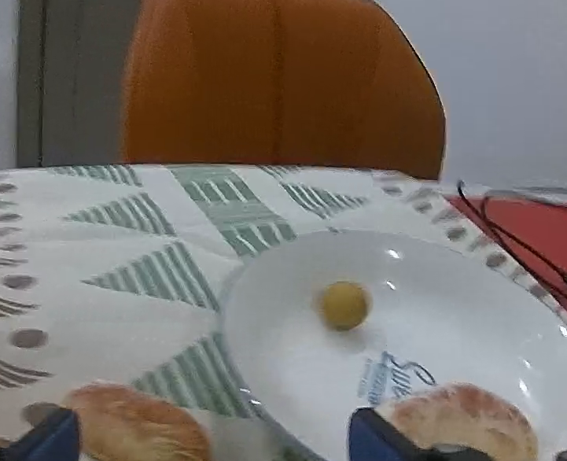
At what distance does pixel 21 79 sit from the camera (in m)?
1.476

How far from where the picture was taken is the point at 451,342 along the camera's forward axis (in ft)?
1.091

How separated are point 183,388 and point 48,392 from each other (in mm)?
63

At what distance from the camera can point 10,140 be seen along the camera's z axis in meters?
1.533

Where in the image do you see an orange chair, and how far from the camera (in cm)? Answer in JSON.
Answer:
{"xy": [279, 78], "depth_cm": 77.6}

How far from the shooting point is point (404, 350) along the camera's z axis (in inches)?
12.66

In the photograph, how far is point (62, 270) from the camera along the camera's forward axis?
322 mm

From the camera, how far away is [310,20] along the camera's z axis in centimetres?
77.8

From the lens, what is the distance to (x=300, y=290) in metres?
0.321

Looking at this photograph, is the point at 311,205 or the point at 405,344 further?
the point at 311,205

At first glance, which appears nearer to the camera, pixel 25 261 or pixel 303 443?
pixel 303 443

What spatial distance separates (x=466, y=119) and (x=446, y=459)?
47.96 inches

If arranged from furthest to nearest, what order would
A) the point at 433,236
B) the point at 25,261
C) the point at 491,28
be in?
the point at 491,28 > the point at 433,236 > the point at 25,261

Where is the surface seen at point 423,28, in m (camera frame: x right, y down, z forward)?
(0.342, -0.485, 1.323)

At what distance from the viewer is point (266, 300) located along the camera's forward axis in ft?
0.979

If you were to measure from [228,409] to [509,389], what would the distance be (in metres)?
0.157

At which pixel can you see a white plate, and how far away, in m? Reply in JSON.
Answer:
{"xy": [484, 306], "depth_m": 0.341}

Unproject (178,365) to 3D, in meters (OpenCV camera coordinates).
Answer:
(-0.051, 0.066, 0.278)

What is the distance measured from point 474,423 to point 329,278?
121 mm
